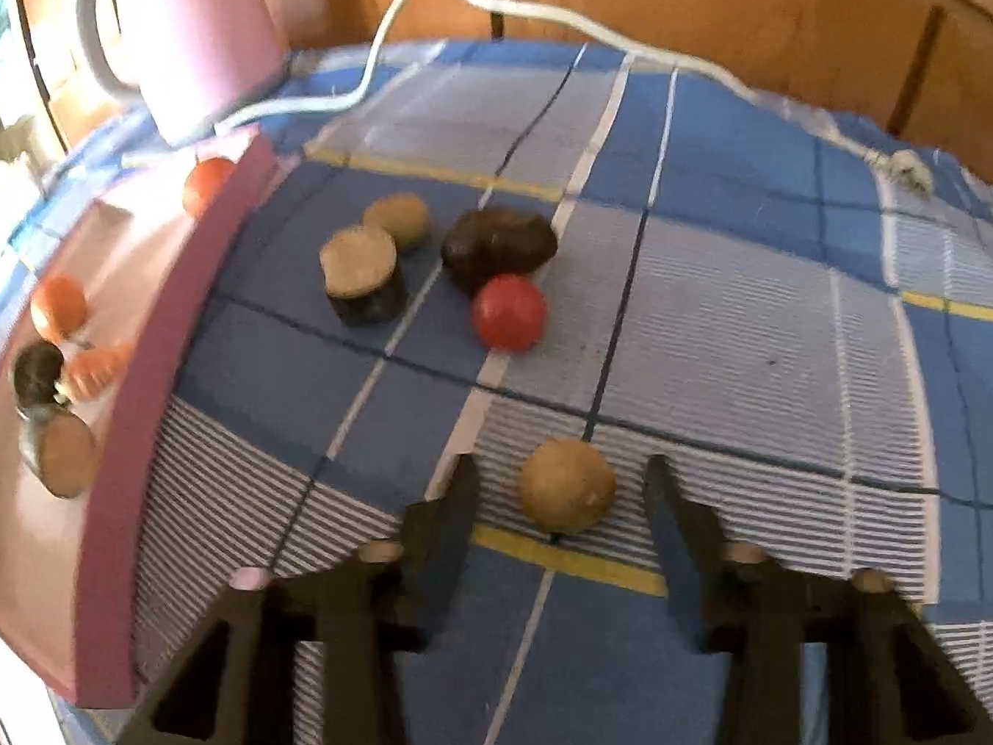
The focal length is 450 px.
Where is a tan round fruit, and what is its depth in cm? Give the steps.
Position in the image: (568, 485)
Edge pixels: (530, 522), (600, 452)
Span in pixels = √((600 − 530)² + (522 − 452)²) = 99 px
Actual span ≈ 2.6 cm
Distance = focal length × actual span / span in pixels = 450 × 2.6 / 99 = 11.8 cm
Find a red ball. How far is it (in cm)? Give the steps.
Position in the image: (509, 311)
Edge pixels: (505, 351), (513, 274)
Span in pixels = √((513 − 505)² + (351 − 274)²) = 77 px
Actual span ≈ 2.6 cm
Distance = focal length × actual span / span in pixels = 450 × 2.6 / 77 = 15.2 cm
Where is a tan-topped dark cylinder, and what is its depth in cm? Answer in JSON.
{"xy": [363, 272], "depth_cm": 14.8}
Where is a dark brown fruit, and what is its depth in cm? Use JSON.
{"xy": [499, 246], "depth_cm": 15.7}
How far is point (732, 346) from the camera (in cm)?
16.1
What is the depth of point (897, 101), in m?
0.28
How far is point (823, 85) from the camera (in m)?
0.30
